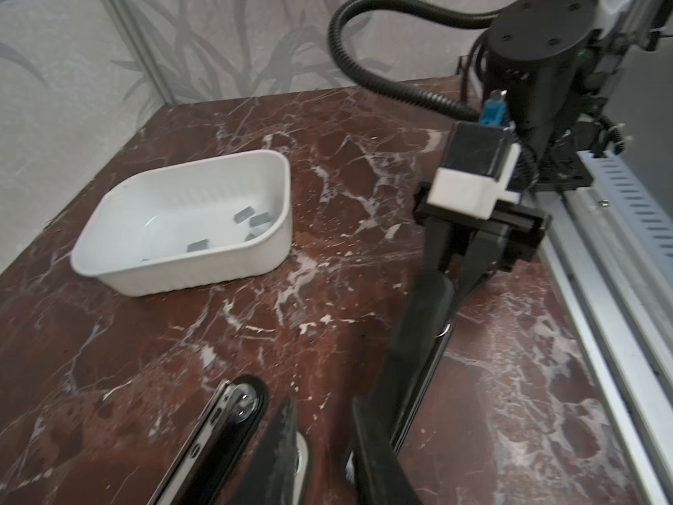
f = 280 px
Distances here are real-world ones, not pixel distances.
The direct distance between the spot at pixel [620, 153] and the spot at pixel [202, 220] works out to 56.6 centimetres.
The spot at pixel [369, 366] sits 25.8 centimetres from the camera.
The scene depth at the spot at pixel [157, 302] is 32.8 centimetres.
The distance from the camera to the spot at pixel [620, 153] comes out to 38.2 centimetres.
